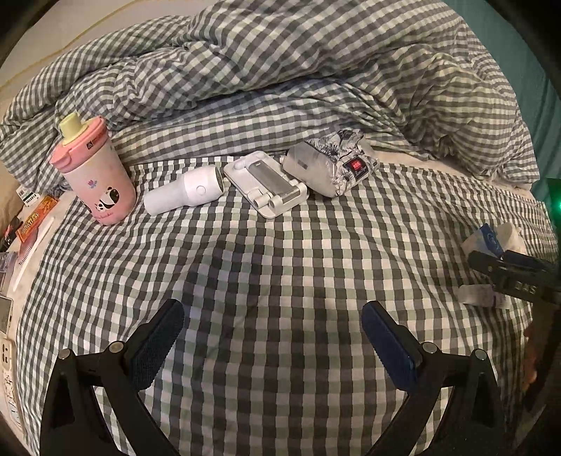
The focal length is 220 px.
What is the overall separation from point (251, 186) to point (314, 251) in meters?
0.104

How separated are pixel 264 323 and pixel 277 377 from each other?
0.045 m

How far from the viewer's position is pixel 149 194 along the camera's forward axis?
229 millimetres

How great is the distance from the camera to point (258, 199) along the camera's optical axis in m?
0.227

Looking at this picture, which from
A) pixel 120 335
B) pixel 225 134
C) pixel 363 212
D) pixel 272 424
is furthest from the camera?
pixel 225 134

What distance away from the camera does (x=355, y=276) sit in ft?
0.598

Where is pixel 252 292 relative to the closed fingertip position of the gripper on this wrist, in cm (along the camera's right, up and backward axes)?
(-1.7, -0.9, -4.8)

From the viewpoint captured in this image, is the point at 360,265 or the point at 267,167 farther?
the point at 267,167

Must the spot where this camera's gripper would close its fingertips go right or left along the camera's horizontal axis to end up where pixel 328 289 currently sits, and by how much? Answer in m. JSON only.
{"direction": "right", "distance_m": 0.048}

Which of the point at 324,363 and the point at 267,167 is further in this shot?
the point at 267,167

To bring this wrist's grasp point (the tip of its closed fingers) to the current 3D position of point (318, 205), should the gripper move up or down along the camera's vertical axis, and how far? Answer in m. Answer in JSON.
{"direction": "up", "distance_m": 0.074}

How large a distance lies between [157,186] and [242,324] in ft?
0.780

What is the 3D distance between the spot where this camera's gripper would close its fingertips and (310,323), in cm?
5.3

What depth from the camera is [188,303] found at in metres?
0.166

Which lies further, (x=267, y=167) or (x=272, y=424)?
(x=267, y=167)

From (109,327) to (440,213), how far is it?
39.9cm

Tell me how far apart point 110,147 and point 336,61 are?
29.9 cm

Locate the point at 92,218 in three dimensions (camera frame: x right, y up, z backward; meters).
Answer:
(-0.277, 0.033, -0.246)

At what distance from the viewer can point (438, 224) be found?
0.211 metres

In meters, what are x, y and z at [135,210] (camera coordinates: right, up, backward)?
(-0.192, 0.041, -0.258)

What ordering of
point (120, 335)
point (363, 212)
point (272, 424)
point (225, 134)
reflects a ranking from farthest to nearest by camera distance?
point (225, 134) > point (363, 212) > point (120, 335) > point (272, 424)

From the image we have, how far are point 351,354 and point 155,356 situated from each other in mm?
137

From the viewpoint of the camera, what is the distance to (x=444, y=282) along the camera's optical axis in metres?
0.169

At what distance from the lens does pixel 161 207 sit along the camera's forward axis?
23.3cm

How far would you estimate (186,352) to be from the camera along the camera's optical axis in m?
0.146

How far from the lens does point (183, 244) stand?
207 millimetres

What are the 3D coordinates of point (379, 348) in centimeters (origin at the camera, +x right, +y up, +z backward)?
(4.9, -5.0, -8.2)
